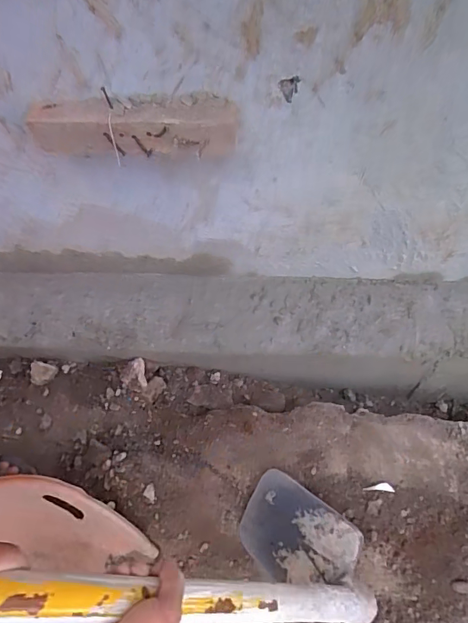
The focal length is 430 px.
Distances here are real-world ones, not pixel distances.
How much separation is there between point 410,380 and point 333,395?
0.606 feet

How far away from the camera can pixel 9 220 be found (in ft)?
2.642

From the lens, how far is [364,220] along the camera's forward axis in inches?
29.07

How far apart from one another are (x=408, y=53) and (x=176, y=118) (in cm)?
27.4

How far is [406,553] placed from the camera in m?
0.768

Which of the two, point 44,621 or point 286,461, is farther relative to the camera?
point 286,461

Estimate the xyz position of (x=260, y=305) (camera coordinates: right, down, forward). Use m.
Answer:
(0.055, -0.012, 0.898)

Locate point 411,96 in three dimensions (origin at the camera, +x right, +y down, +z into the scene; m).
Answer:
(0.215, -0.260, 0.515)

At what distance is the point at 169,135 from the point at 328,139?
0.718 ft

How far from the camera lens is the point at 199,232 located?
79.5 cm

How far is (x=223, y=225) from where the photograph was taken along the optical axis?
30.44 inches

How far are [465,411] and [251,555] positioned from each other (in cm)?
61.2

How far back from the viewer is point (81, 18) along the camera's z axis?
0.471 meters

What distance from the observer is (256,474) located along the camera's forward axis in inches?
33.29

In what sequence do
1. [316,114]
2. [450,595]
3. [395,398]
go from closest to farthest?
[316,114], [450,595], [395,398]

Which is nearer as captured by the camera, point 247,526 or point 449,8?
point 449,8

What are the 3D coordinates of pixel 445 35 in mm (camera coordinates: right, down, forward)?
(223, -292, 449)

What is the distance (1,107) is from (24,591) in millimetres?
567

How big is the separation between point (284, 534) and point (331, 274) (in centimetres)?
51.3

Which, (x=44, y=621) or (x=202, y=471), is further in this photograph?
(x=202, y=471)

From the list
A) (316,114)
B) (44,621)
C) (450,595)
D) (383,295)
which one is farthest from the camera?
(383,295)

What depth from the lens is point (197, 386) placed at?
37.27 inches

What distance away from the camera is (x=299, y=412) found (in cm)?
88.6
